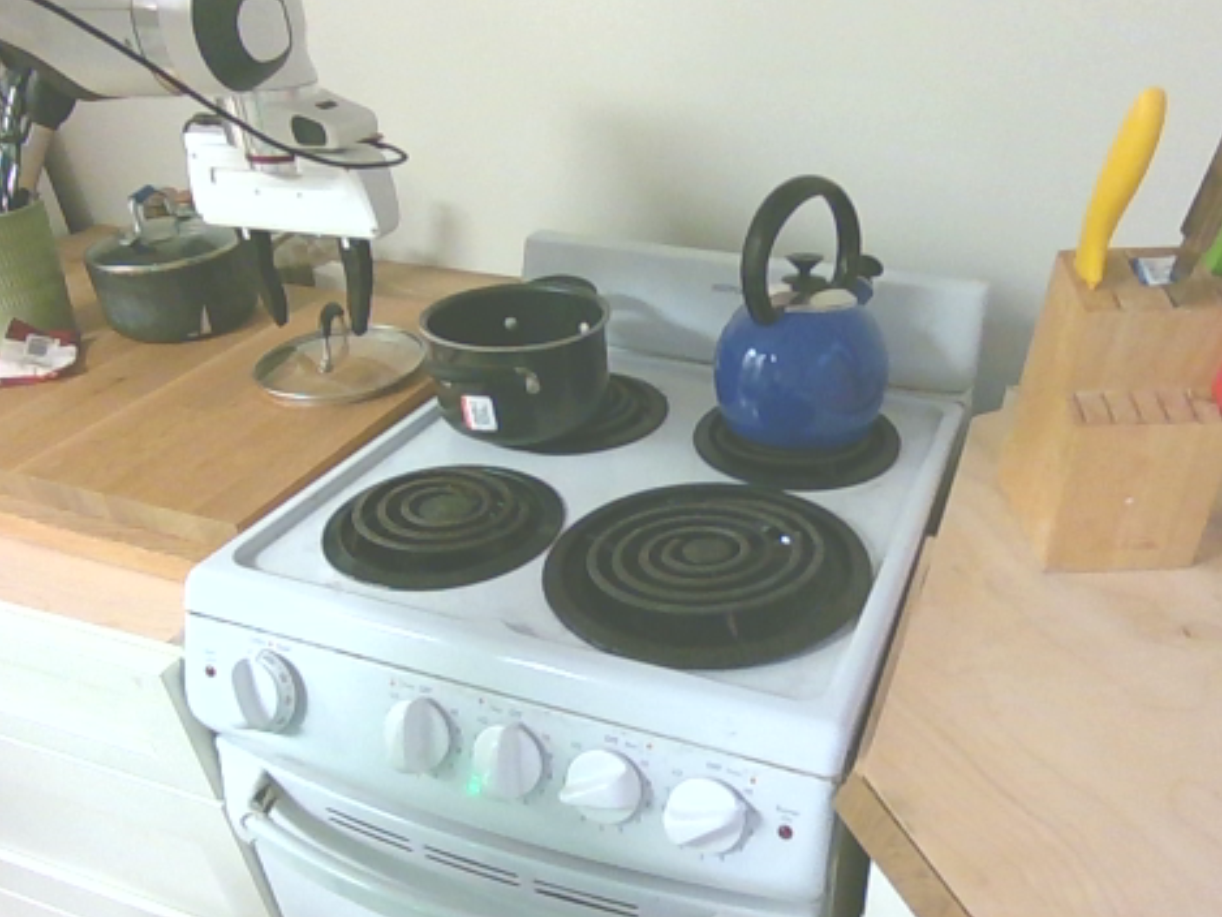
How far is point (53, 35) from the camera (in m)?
0.721
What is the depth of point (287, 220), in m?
0.905
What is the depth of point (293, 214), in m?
0.901
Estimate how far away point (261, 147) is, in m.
0.847
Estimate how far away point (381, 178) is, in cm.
87.4
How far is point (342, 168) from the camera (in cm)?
85.3
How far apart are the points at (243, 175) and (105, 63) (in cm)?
16.5
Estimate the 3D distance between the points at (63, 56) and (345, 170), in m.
0.206
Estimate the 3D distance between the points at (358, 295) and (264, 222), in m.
0.101
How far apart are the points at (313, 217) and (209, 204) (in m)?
0.112
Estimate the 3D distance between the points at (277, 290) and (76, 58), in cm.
26.1
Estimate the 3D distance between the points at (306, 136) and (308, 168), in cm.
3.6
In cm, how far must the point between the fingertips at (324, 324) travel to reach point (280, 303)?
4.5
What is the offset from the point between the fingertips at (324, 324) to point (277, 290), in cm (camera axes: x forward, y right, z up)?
-1.2, -4.1, 3.0
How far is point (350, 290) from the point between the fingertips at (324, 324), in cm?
6.4
